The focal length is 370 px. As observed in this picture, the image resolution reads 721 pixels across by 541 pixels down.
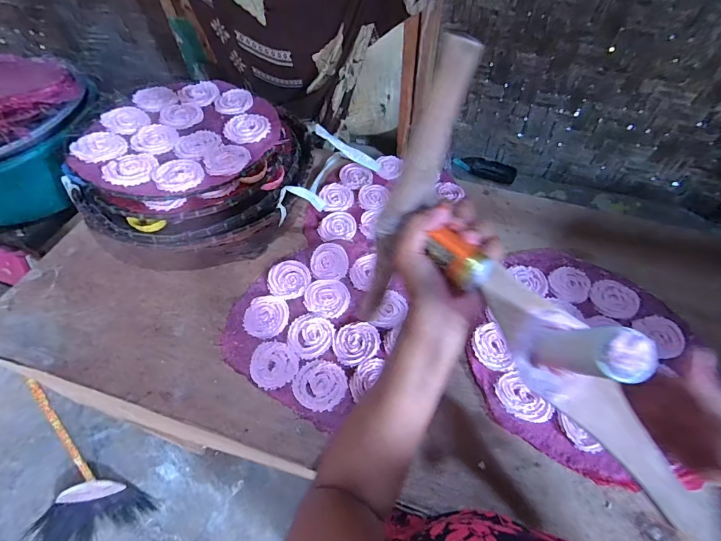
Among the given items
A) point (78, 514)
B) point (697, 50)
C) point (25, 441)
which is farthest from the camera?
point (25, 441)

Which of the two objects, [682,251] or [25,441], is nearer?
[682,251]

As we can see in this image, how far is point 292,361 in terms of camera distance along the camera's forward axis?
582mm

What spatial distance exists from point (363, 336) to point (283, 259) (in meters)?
0.220

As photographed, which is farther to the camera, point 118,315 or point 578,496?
point 118,315

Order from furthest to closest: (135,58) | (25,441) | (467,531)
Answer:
(25,441), (135,58), (467,531)

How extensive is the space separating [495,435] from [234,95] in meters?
0.776

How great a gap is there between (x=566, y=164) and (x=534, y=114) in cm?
15.5

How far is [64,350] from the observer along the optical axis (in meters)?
0.595

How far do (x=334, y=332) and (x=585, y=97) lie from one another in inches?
27.99

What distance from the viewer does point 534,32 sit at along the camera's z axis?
0.711 m

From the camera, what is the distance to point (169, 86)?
755 mm

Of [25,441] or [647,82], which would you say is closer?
[647,82]

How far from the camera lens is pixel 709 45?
62.7 centimetres

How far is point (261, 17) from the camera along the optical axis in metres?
0.716

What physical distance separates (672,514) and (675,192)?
33.05 inches

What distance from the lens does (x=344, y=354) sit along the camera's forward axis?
589mm

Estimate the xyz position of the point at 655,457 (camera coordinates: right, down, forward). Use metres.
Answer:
(0.232, 0.147, 0.282)

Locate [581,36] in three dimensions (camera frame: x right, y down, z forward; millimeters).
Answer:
(419, -443, 689)

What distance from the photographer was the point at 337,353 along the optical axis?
0.590 meters

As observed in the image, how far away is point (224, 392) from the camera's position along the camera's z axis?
56.4 cm

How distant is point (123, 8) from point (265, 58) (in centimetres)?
51.7

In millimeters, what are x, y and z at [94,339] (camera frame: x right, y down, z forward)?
(-438, 114, 610)
